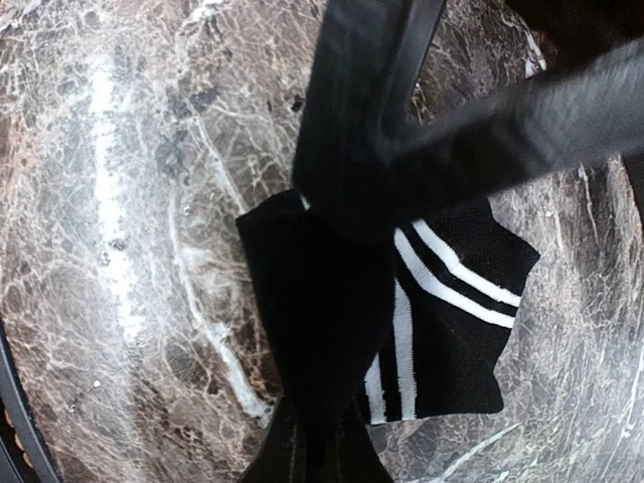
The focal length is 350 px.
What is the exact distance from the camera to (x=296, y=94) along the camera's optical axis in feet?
0.30

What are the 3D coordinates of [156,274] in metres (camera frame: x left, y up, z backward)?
(0.041, -0.009, -0.084)

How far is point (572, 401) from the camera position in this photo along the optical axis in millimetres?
135

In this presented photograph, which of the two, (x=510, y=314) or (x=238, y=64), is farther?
(x=510, y=314)

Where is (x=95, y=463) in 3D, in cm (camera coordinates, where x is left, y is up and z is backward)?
(6.9, -7.1, -7.9)

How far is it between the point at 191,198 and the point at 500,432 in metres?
0.15

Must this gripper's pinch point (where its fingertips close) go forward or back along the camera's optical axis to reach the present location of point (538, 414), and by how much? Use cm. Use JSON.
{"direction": "forward", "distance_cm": 3.3}

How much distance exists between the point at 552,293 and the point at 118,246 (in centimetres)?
16.2

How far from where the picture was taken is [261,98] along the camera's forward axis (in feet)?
0.29

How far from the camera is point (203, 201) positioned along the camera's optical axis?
0.284 ft

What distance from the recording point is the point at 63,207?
0.08 m

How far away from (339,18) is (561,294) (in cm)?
14.9

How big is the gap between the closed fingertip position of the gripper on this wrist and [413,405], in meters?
0.03

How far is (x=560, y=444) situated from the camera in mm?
137

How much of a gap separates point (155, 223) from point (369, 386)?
0.08 m

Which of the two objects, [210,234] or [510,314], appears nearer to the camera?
[210,234]

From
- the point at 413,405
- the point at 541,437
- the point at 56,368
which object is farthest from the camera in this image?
the point at 541,437

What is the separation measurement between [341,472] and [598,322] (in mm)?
165

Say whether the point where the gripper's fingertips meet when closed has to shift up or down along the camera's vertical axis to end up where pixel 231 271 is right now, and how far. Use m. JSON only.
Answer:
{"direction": "up", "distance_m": 0.044}

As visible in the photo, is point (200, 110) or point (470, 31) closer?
point (200, 110)

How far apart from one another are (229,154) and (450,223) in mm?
70

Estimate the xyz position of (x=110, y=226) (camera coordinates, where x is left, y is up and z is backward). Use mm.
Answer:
(53, 4, -80)

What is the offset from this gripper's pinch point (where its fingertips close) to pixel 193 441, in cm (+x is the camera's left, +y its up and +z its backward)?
(3.6, -0.8, 0.6)

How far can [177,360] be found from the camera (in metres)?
0.09

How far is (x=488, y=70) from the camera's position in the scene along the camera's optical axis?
111 mm

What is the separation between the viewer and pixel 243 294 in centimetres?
9.0

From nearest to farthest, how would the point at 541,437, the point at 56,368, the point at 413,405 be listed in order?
1. the point at 56,368
2. the point at 413,405
3. the point at 541,437
